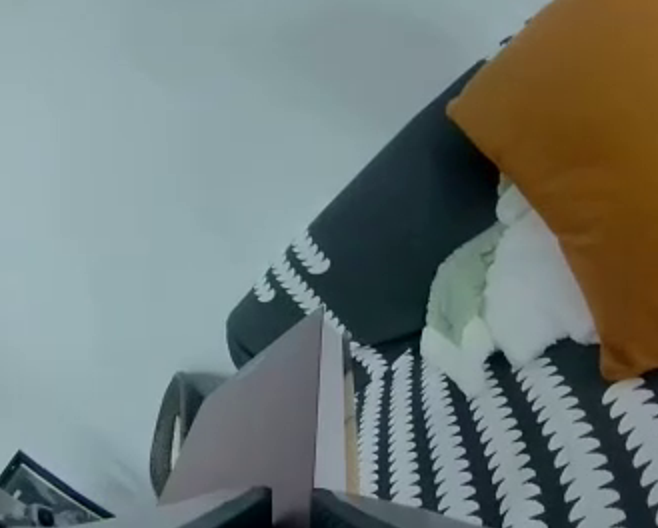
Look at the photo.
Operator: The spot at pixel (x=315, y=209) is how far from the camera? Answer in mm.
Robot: Looks like 619 mm.
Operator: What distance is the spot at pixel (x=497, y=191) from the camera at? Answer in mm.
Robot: Roughly 480 mm from the viewpoint.
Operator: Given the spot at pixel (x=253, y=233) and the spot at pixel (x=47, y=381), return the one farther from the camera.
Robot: The spot at pixel (x=47, y=381).
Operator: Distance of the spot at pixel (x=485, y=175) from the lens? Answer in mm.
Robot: Somewhere near 482 mm.
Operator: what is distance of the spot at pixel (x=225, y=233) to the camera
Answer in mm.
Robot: 652 mm or so.
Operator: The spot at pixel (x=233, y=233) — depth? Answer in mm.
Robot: Close to 651 mm.
